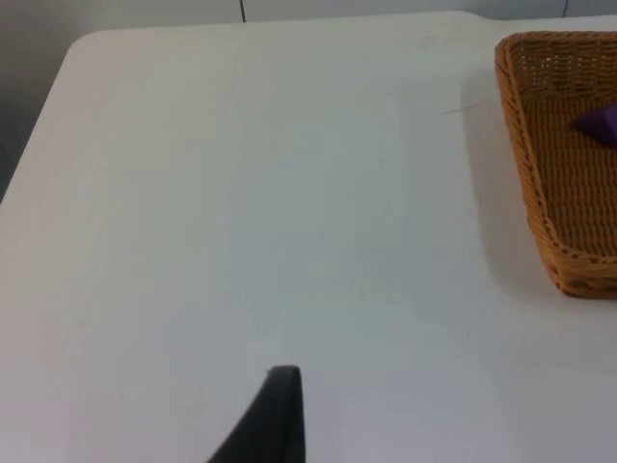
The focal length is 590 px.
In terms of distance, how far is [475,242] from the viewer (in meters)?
0.507

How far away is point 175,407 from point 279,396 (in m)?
0.321

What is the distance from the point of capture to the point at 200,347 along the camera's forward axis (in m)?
0.455

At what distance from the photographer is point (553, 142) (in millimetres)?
570

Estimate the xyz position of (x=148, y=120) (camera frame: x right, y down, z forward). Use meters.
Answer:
(-0.177, -0.132, 0.643)

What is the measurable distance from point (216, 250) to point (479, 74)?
1.191ft

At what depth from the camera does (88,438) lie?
1.353 ft

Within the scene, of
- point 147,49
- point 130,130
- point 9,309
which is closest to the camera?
point 9,309

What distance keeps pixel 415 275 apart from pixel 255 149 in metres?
0.220

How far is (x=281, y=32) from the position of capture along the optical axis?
74.6 cm

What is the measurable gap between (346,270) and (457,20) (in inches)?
16.32

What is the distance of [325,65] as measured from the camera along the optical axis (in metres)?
0.694

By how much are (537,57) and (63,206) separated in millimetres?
488

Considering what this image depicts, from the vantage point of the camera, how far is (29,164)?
605 millimetres

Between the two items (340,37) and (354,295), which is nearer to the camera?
(354,295)

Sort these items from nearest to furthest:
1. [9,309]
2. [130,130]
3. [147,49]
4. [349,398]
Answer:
[349,398]
[9,309]
[130,130]
[147,49]

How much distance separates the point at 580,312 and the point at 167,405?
31.8 cm

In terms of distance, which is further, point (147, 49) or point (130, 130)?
point (147, 49)

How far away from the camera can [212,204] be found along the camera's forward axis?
554 millimetres

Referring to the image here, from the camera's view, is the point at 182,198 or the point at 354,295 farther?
the point at 182,198

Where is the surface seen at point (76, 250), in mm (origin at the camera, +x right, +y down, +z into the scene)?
(-208, 7, 526)

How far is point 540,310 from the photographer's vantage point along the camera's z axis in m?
0.461

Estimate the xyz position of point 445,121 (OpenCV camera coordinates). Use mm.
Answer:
(138, -125, 615)
